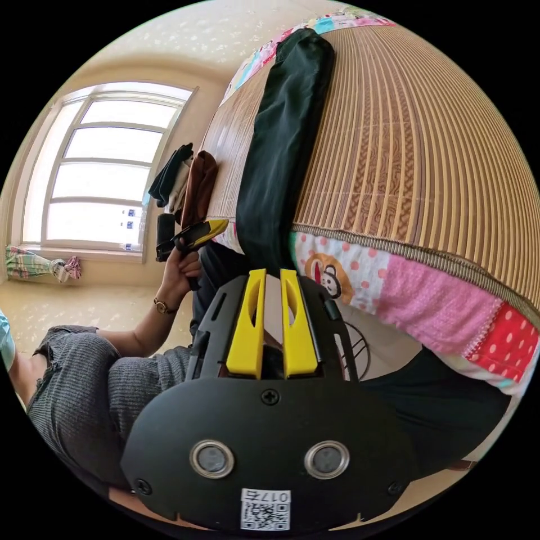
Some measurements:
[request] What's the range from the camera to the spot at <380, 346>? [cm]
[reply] 72.8 centimeters
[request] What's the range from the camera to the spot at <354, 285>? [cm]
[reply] 18.6 centimeters
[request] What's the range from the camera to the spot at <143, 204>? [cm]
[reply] 134.0 centimeters
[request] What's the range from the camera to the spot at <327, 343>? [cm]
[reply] 6.7 centimeters
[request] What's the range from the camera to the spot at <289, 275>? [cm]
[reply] 11.1 centimeters
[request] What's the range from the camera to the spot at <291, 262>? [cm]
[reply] 27.4 centimeters
